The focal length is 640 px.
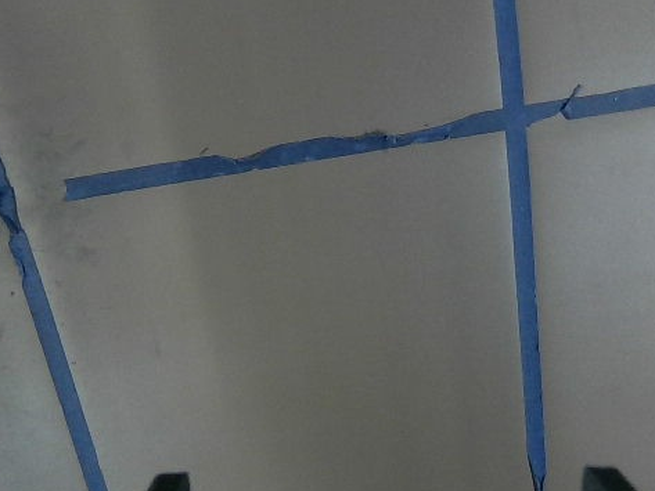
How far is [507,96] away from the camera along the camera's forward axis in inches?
11.34

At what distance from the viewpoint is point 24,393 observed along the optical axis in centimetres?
32.7

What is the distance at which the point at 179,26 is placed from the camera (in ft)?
0.907

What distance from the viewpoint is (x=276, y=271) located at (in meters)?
0.311

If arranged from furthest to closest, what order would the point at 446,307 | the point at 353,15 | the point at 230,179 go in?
the point at 446,307, the point at 230,179, the point at 353,15

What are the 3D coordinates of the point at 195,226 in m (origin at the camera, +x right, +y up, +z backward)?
(-0.062, 0.009, -0.303)

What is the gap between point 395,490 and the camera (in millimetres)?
350

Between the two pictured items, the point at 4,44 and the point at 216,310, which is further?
the point at 216,310

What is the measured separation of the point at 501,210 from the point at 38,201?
0.217 meters

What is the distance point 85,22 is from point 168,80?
4.1 cm

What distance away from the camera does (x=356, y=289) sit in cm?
31.4

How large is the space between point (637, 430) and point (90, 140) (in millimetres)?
316

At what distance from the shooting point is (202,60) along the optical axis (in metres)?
0.281

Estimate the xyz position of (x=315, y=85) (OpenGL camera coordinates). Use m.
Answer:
(-0.005, 0.071, -0.285)

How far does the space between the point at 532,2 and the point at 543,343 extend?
16.5 cm

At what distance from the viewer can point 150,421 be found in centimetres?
33.4

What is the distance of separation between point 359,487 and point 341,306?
10.8cm

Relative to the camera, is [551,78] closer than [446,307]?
Yes

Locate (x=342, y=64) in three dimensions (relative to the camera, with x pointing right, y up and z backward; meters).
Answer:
(0.007, 0.080, -0.282)

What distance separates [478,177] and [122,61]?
0.551 ft

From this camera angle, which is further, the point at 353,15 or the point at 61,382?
the point at 61,382

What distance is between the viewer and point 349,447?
341mm

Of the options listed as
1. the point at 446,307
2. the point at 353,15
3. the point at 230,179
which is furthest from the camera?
the point at 446,307
